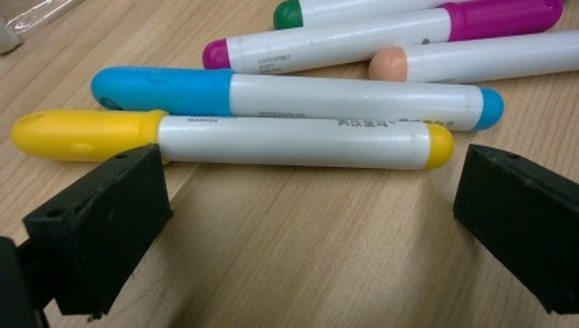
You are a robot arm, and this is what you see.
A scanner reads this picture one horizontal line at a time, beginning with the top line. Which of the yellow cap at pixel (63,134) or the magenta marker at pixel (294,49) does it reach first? the magenta marker
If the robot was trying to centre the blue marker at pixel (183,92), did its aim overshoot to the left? no
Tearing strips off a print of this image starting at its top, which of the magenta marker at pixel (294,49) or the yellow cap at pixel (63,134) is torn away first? the magenta marker
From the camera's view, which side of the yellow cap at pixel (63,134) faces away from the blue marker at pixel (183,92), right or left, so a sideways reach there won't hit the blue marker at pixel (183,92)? left
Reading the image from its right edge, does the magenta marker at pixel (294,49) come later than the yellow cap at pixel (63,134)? no
